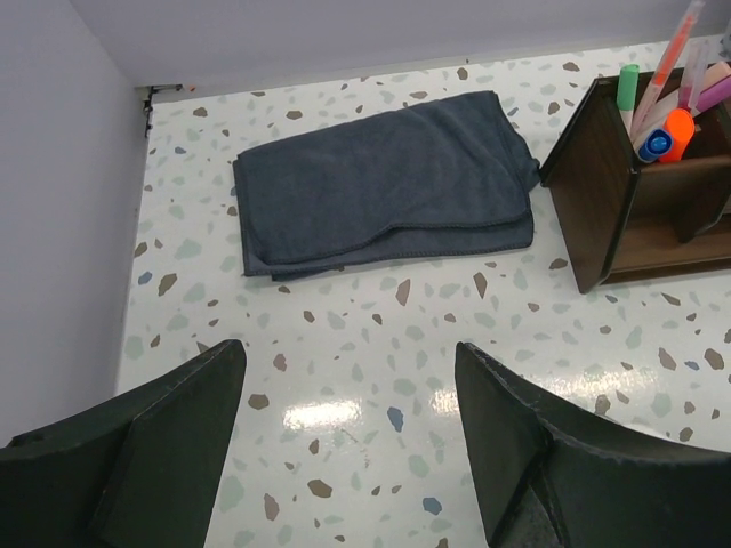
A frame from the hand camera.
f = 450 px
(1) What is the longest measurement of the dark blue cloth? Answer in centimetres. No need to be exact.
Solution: 31
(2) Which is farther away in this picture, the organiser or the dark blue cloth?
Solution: dark blue cloth
